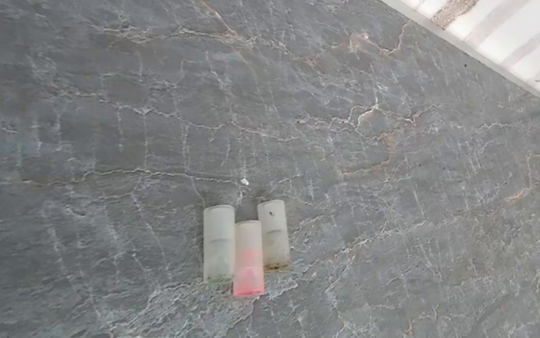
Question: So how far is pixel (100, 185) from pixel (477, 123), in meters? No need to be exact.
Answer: 0.38 m

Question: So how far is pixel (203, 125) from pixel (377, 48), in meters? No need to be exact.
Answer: 0.20 m

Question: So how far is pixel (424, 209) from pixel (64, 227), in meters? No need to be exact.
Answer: 0.25 m

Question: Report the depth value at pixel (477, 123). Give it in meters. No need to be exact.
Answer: 0.46 m

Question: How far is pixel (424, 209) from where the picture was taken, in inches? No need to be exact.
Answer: 14 in

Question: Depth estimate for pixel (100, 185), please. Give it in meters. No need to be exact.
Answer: 0.24 m

